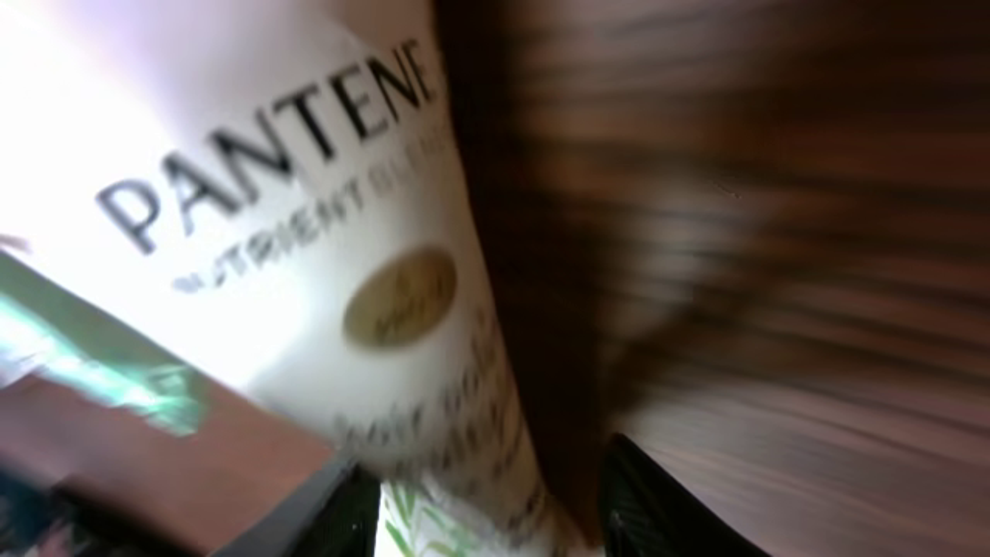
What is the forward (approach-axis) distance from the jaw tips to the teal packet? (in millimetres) 40 mm.
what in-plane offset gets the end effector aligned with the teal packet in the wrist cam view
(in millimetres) Left: 112 mm and up: 0 mm.
